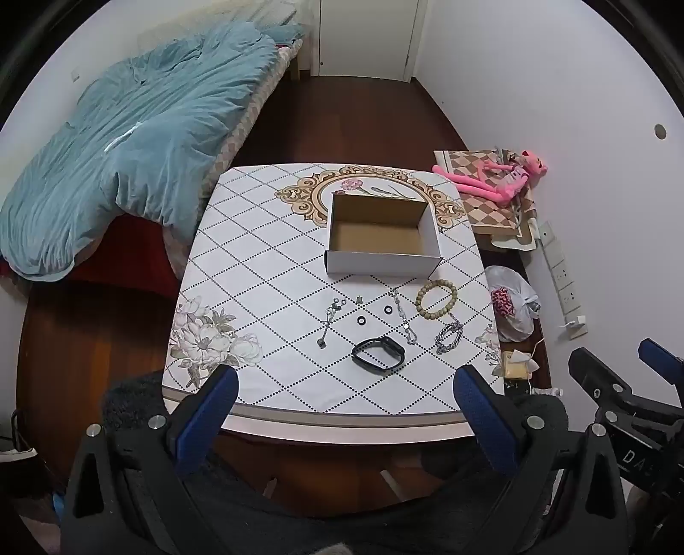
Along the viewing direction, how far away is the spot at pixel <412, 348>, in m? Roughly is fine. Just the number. 0.39
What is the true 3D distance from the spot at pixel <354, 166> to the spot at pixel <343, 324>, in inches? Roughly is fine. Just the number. 15
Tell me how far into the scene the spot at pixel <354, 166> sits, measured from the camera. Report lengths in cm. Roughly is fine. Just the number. 56
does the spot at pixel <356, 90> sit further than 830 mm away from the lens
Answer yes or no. yes
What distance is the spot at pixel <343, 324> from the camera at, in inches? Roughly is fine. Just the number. 16
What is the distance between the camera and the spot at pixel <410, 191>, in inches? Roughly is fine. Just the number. 21
